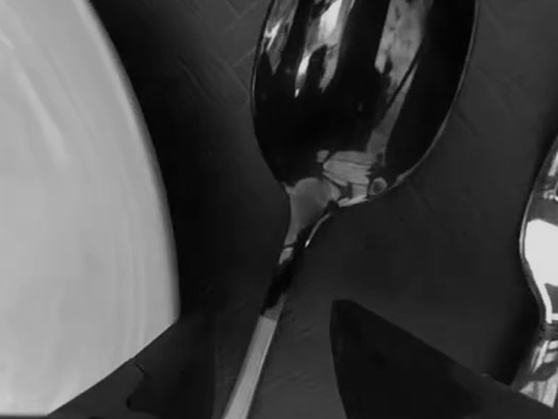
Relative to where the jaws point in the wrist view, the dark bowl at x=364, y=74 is 53 millimetres up.
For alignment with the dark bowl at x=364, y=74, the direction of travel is right.
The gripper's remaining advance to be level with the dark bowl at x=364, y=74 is 12 millimetres.
